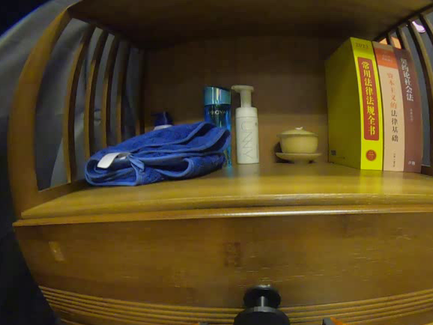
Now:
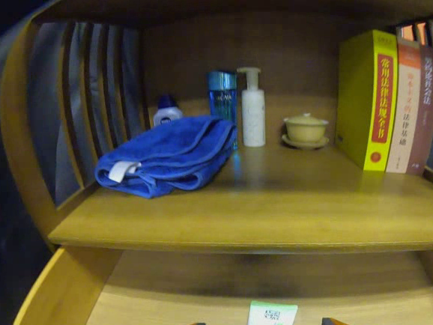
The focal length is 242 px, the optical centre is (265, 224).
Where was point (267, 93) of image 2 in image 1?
[260, 111]
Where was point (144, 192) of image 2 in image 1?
[131, 181]
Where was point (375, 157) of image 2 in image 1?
[371, 155]
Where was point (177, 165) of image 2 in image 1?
[169, 151]
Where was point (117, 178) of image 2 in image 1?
[106, 165]
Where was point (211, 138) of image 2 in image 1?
[204, 137]
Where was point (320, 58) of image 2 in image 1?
[307, 77]
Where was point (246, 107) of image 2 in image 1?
[239, 123]
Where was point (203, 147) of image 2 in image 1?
[196, 142]
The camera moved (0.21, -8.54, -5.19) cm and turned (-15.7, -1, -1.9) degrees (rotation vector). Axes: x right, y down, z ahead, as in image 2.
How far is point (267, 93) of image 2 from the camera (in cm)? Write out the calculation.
Match in image 1: (260, 111)
Lens distortion: too large to triangulate
Depth ≈ 43.8 cm
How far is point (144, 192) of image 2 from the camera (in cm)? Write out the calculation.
Match in image 1: (131, 181)
Lens distortion: too large to triangulate
Depth ≈ 27.8 cm
